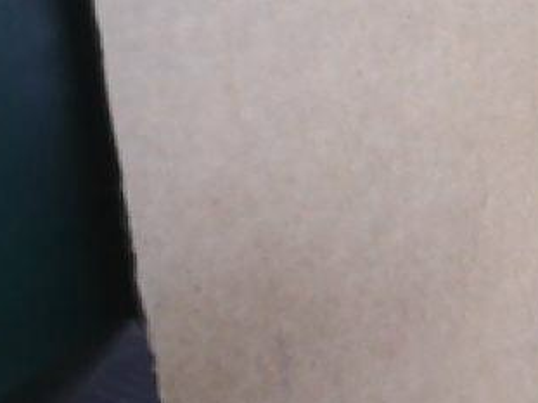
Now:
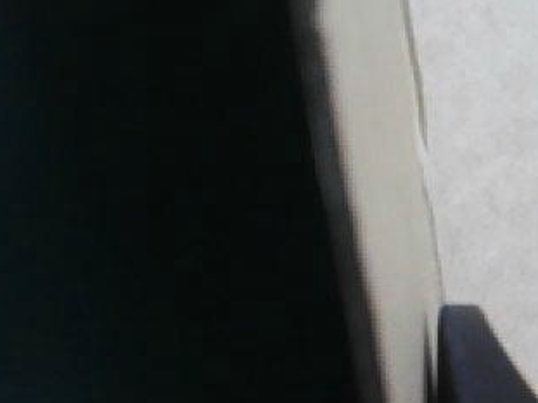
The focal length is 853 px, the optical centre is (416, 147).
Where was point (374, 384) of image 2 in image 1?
on the gripper
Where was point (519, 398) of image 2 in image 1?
on the gripper
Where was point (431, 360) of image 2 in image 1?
on the gripper
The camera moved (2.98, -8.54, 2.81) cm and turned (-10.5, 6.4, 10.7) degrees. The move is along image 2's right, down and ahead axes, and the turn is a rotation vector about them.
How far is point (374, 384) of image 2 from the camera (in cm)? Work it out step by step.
In image 1: it moves with the camera, so can't triangulate
Depth: about 9.4 cm
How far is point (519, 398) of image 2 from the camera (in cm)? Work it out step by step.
In image 1: it moves with the camera, so can't triangulate
Depth: about 9.1 cm
